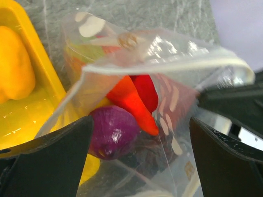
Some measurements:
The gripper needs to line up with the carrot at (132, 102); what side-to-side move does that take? 0.6 inches to the left
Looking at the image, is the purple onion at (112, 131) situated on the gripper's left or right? left
